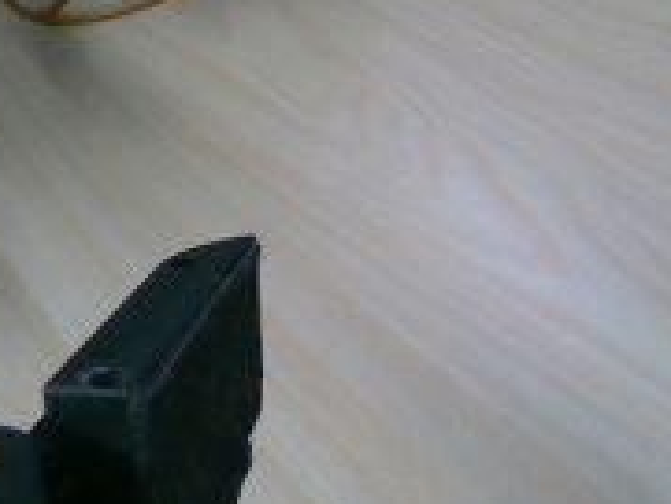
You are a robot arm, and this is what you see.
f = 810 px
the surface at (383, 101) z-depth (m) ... 0.32
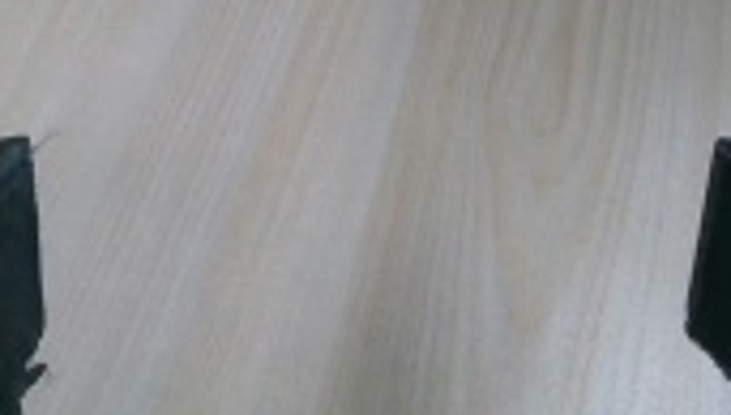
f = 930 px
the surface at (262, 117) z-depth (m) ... 0.22
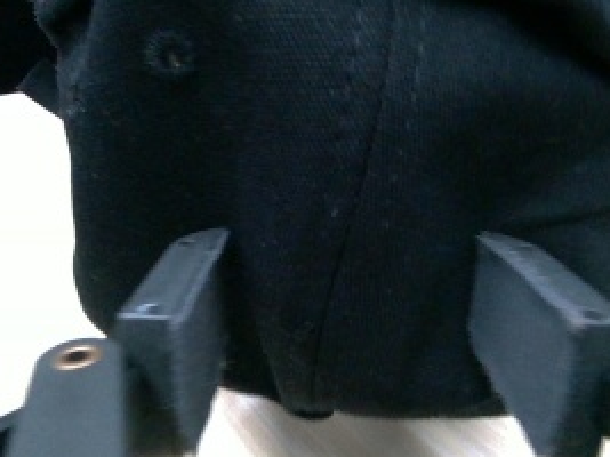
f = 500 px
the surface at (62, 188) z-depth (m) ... 0.39
